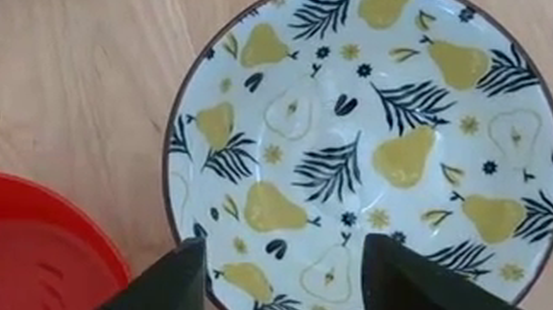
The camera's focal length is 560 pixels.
Q: Which object, the point at <427, 309> or the point at <357, 155>, has more distance to the camera?
A: point at <357, 155>
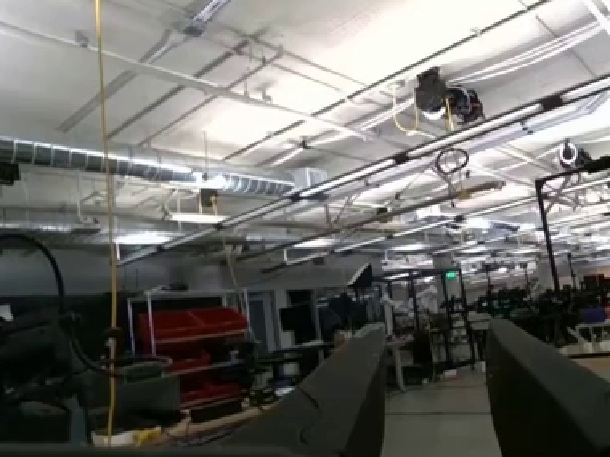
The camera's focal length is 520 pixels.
Q: Which object, the point at <551, 90> or the point at <370, 244>, has more distance to the camera?
A: point at <370, 244>
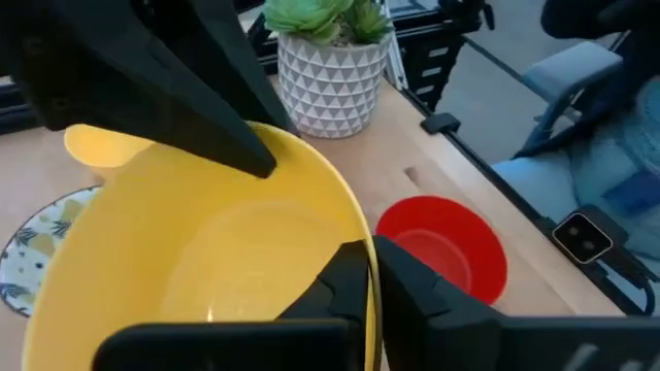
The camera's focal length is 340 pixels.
Q: Which object, the point at <77, 165> or the point at <510, 67>, has more distance to the camera?
A: point at <510, 67>
